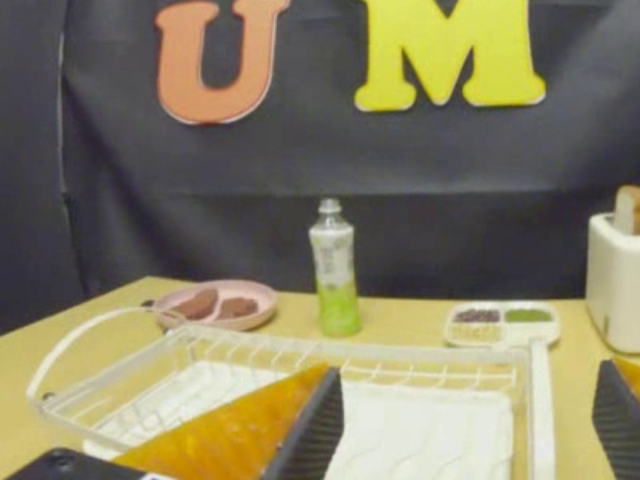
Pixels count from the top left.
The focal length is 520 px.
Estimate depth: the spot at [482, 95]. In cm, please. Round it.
The spot at [482, 95] sits about 81 cm away.
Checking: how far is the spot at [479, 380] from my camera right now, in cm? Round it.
Approximately 49 cm.
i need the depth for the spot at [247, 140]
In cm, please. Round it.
About 96 cm.
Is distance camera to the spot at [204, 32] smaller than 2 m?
Yes.
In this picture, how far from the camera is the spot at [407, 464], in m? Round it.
That's 0.39 m.
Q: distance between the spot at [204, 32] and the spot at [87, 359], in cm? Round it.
Roughly 72 cm.
